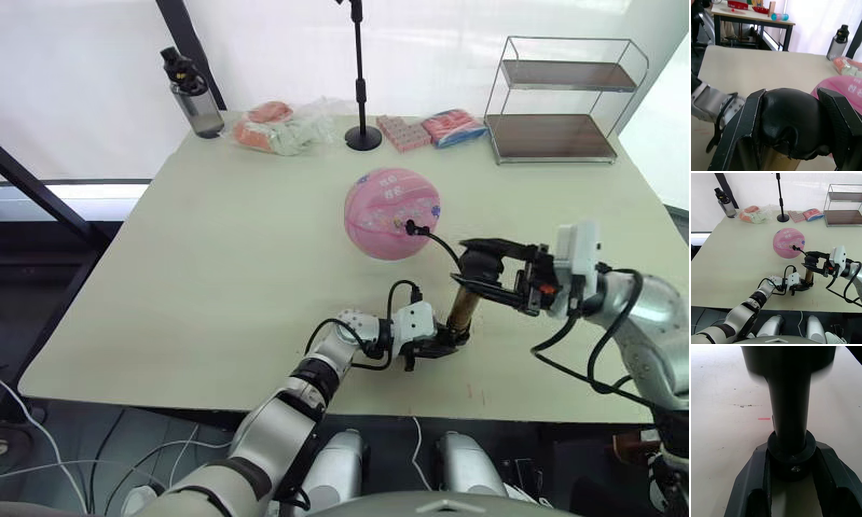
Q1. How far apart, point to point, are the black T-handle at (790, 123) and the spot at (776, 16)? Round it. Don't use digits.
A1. One hundred forty-seven centimetres

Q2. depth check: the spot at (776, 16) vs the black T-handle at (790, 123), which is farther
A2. The spot at (776, 16)

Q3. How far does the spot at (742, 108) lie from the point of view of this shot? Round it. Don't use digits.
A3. Seven centimetres

